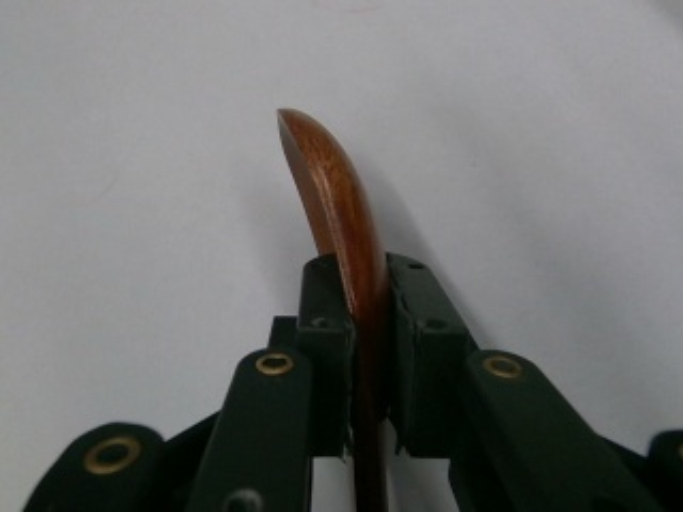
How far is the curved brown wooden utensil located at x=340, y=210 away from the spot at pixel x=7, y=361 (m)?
approx. 0.100 metres
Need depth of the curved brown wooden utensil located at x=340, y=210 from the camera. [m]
approx. 0.086 metres
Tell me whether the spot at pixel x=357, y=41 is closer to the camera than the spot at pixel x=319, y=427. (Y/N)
N
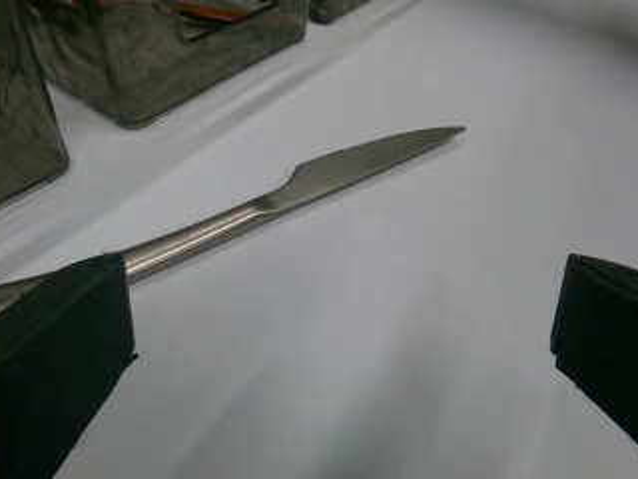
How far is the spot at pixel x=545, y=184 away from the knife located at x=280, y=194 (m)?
approx. 0.138 metres
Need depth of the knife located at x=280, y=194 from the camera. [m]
approx. 0.184 metres
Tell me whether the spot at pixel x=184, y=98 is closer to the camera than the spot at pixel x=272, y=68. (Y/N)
Y
